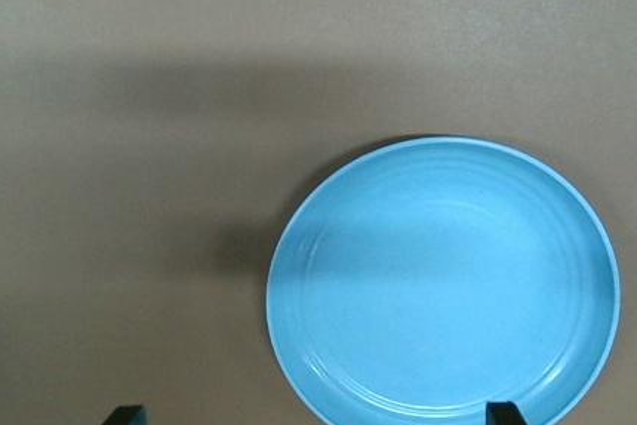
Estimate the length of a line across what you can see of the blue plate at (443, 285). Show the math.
Physical size: about 19.4 cm
Edge pixels: (280, 364), (603, 231)
Size in pixels = sqrt((603 - 280)^2 + (364 - 231)^2) = 349 px
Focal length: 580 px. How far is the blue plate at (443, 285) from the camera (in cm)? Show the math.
Distance from the camera = focal length * physical size / size in pixels = 580 * 19.4 / 349 = 32.2 cm
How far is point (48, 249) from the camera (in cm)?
34.8
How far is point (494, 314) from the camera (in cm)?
34.0
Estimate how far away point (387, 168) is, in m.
0.314
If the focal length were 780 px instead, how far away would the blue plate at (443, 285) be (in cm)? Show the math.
Distance from the camera = focal length * physical size / size in pixels = 780 * 19.4 / 349 = 43.4 cm
